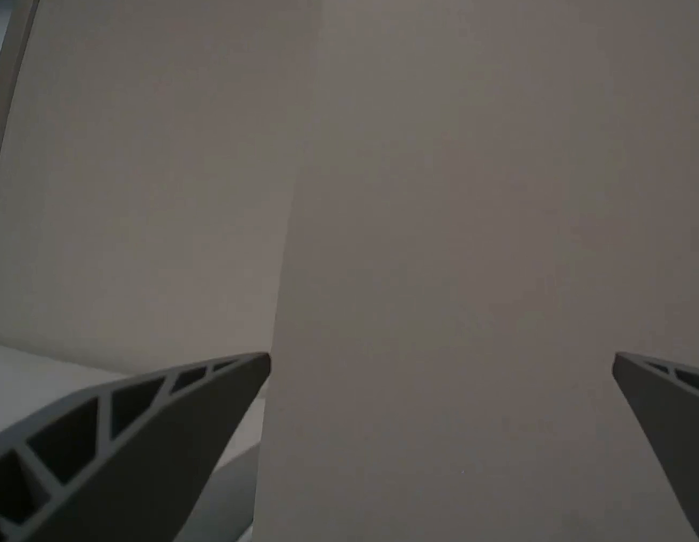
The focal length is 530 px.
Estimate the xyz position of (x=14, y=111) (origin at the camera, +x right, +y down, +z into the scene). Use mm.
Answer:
(-388, -175, 585)

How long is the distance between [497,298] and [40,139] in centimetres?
56.2

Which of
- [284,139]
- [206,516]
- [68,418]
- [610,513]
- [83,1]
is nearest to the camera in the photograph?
[68,418]

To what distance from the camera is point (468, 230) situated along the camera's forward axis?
223 millimetres

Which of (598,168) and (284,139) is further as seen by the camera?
(284,139)

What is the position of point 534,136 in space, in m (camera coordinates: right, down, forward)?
(0.081, -0.059, 0.219)

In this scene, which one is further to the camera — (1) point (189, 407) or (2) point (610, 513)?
(2) point (610, 513)

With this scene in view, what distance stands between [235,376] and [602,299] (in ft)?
0.549

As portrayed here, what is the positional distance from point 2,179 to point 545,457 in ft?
2.052

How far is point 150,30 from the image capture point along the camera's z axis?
22.14 inches

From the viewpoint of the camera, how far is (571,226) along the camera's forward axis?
0.704ft

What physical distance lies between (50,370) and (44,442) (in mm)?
492

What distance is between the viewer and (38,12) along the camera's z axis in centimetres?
59.2

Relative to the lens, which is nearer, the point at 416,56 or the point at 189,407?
the point at 189,407

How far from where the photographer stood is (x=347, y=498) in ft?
0.744

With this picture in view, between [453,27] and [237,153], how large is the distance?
34.5cm

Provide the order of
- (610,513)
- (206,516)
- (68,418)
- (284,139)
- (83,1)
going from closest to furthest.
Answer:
1. (68,418)
2. (610,513)
3. (206,516)
4. (284,139)
5. (83,1)

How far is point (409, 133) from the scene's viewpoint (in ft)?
0.751

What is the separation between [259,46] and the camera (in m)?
0.540

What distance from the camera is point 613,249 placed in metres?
0.211

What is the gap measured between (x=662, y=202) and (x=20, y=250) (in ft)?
2.004

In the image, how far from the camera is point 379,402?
22.6cm

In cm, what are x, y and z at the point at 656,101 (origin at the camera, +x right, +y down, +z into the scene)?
(13.8, -7.6, 21.0)
